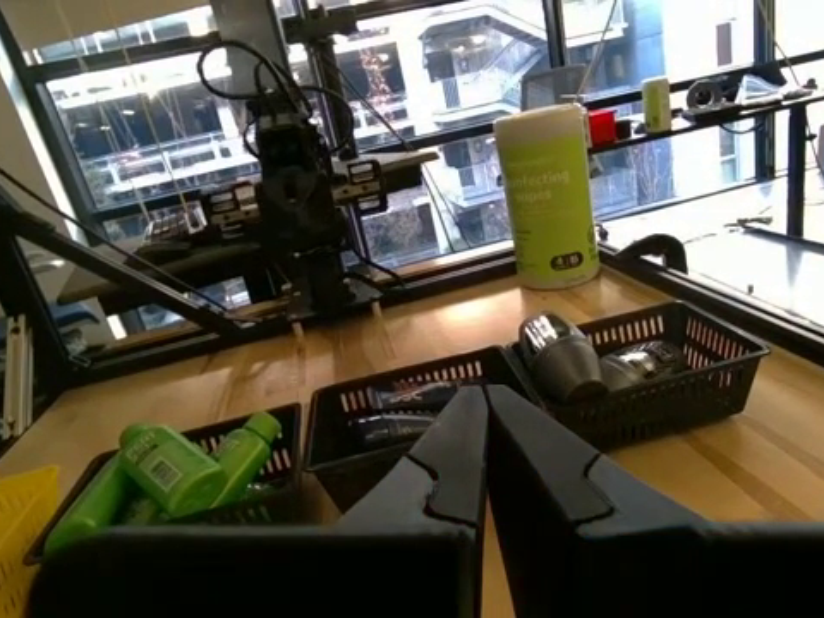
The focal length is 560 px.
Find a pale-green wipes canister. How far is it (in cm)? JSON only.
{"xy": [539, 136], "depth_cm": 62.3}
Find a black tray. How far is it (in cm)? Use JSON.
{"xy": [273, 508], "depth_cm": 32.6}
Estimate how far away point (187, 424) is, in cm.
54.3
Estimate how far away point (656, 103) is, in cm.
232.8
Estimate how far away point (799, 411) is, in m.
0.377
